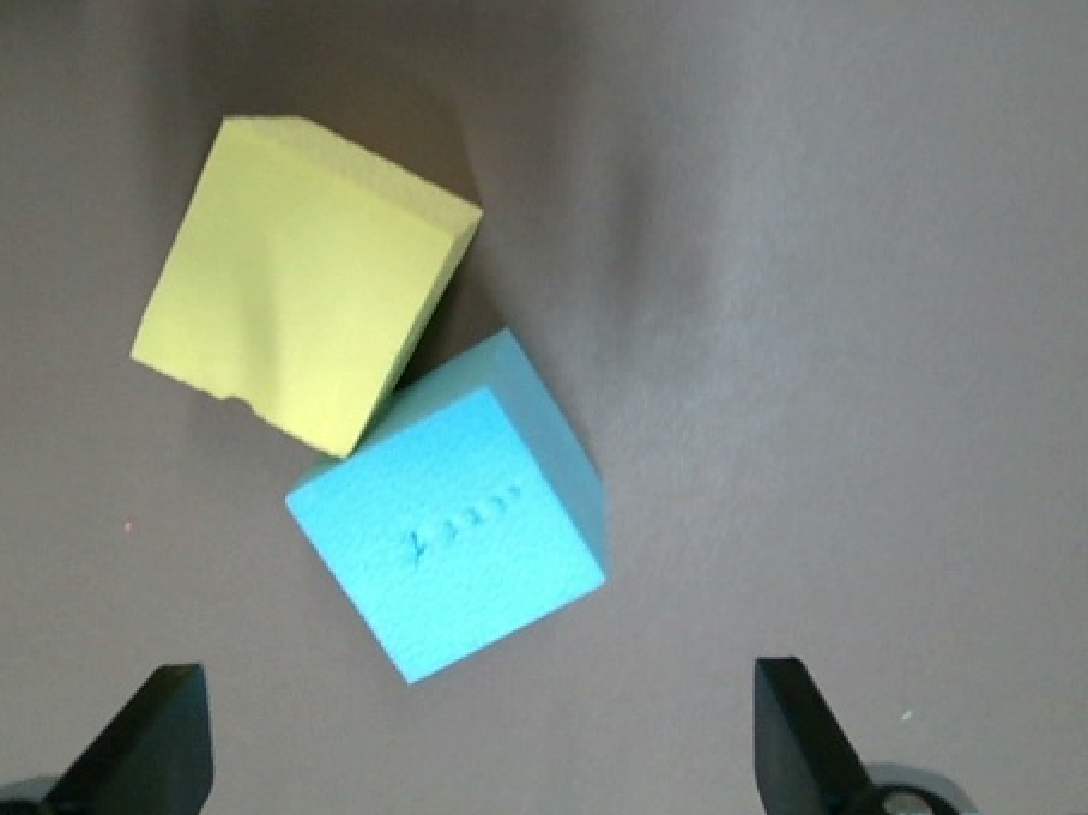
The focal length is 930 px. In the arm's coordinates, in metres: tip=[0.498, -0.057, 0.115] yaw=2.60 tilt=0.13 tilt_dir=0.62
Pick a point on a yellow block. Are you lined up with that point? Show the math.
Yellow block: at (312, 260)
Going straight down, the gripper lands at: (511, 523)
Gap right in the image ~ -0.044 m
Gap up in the image ~ 0.064 m
Image right, in the arm's axes = (cos(yaw), sin(yaw)) = (cos(2.60), sin(2.60)) = (-0.857, 0.516)
Image up, in the arm's axes = (-sin(yaw), cos(yaw)) = (-0.516, -0.857)
Move = gap right * image right + gap up * image up = -0.044 * (-0.857, 0.516) + 0.064 * (-0.516, -0.857) = (0.005, -0.078) m
New position = tip + move = (0.498, -0.057) + (0.005, -0.078) = (0.503, -0.135) m
Length of the move = sqrt(0.005**2 + (-0.078)**2) = 0.078 m
Lined up (within 0.02 m)? 0.078 >= 0.02, so no
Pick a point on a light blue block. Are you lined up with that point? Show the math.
Light blue block: at (456, 526)
Going straight down, the gripper lands at: (511, 523)
Gap right in the image ~ -0.013 m
Gap up in the image ~ -0.001 m
Image right, in the arm's axes = (cos(yaw), sin(yaw)) = (cos(2.60), sin(2.60)) = (-0.857, 0.516)
Image up, in the arm's axes = (-sin(yaw), cos(yaw)) = (-0.516, -0.857)
Move = gap right * image right + gap up * image up = -0.013 * (-0.857, 0.516) + (-0.001) * (-0.516, -0.857) = (0.012, -0.006) m
New position = tip + move = (0.498, -0.057) + (0.012, -0.006) = (0.510, -0.063) m
Length of the move = sqrt(0.012**2 + (-0.006)**2) = 0.013 m
Lined up (within 0.02 m)? 0.013 < 0.02, so yes
